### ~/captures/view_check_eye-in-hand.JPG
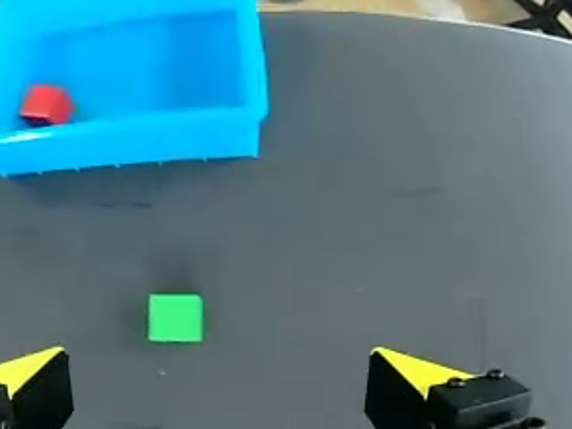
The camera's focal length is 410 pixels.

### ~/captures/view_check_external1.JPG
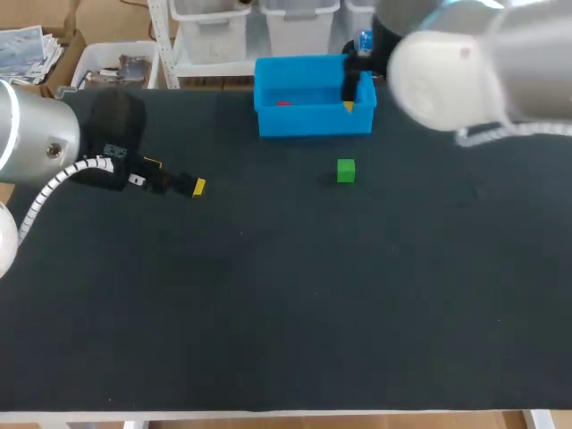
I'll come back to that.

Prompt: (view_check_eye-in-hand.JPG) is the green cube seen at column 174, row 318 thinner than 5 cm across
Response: yes

